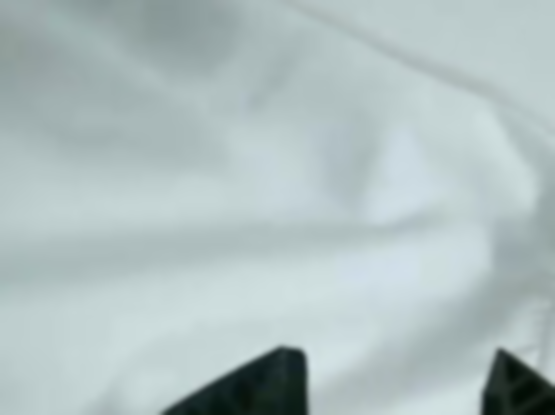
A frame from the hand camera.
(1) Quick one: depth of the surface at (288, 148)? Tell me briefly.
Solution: Approximately 23.8 cm.
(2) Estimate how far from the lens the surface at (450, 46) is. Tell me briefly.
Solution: Depth: 23.8 cm.
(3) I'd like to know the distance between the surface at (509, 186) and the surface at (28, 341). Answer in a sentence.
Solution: It's about 13.3 cm.
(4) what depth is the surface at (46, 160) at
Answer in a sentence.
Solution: I'd estimate 23.8 cm.
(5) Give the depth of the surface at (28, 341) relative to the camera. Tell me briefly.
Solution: Maybe 23.9 cm.
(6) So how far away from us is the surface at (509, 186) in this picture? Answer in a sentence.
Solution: Its depth is about 23.8 cm.
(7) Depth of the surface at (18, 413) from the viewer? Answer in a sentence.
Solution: The surface at (18, 413) sits about 23.8 cm away.
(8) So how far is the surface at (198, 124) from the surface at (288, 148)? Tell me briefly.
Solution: 2.4 cm or so.
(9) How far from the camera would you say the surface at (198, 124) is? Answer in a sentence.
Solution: The surface at (198, 124) sits about 23.8 cm away.
